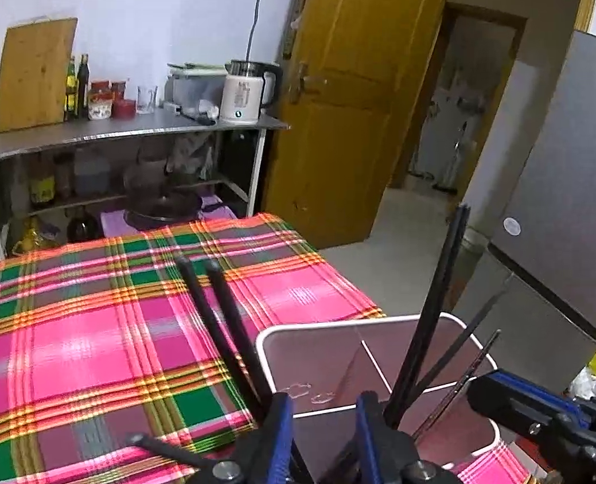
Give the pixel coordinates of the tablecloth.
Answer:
[41,354]

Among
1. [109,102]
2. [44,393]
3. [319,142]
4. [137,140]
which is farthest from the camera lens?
[319,142]

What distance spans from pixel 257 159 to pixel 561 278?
111.6 centimetres

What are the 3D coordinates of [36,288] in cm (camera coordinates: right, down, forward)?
(-33.6, 4.0, 36.1)

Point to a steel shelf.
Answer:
[126,130]

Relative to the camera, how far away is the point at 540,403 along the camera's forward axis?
10.9cm

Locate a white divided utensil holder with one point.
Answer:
[441,326]

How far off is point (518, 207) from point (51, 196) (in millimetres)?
1635

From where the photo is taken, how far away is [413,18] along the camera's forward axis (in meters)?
1.462

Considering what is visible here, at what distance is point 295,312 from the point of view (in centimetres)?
41.0

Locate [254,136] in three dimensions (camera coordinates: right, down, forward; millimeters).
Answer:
(-169, -419, 1341)

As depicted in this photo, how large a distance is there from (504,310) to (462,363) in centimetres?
91.1

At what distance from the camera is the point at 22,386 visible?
237 millimetres

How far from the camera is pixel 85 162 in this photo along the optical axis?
1.208 meters

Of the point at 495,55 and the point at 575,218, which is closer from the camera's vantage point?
the point at 575,218

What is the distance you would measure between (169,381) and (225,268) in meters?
0.203

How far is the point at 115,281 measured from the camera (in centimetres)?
40.4

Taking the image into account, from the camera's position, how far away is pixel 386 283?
6.032 feet

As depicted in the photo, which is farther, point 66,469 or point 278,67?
point 278,67

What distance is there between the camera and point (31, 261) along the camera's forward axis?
0.402m
